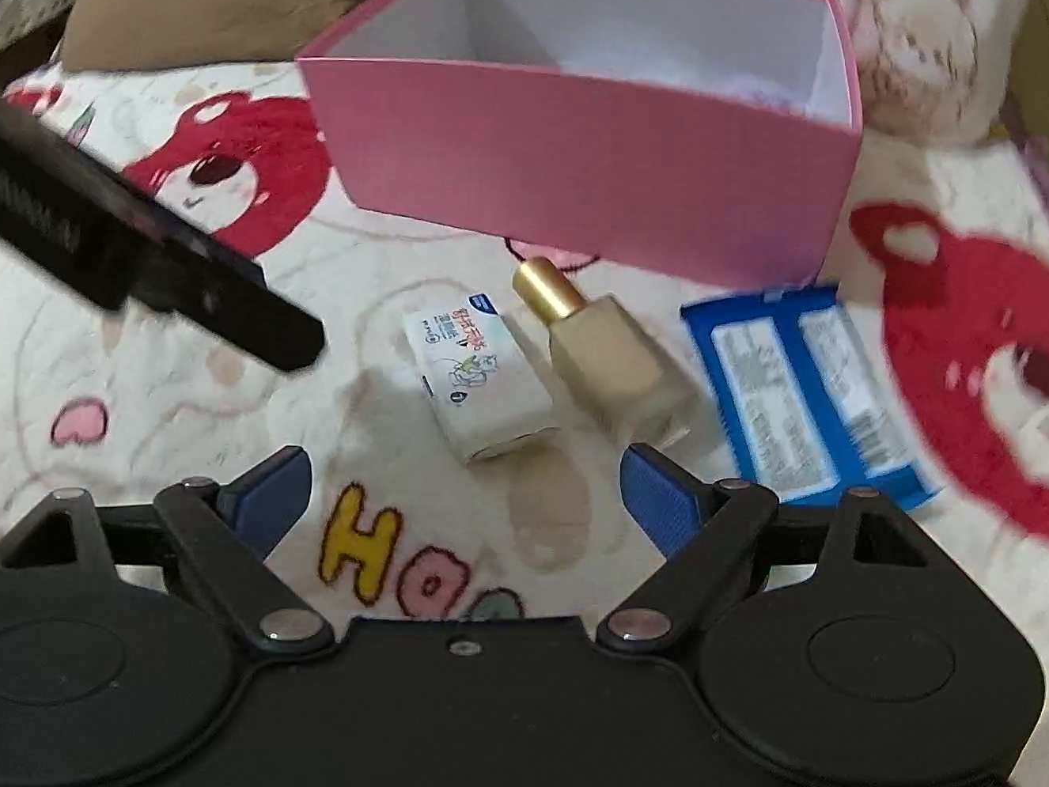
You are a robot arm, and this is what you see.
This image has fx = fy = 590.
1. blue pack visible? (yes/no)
yes
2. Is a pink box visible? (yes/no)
yes
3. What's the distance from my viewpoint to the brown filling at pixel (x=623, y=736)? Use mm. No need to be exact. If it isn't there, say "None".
None
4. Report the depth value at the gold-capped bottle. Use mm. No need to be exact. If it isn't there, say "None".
That's 215 millimeters.
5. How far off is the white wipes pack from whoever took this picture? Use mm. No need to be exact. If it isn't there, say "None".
Its depth is about 220 millimeters.
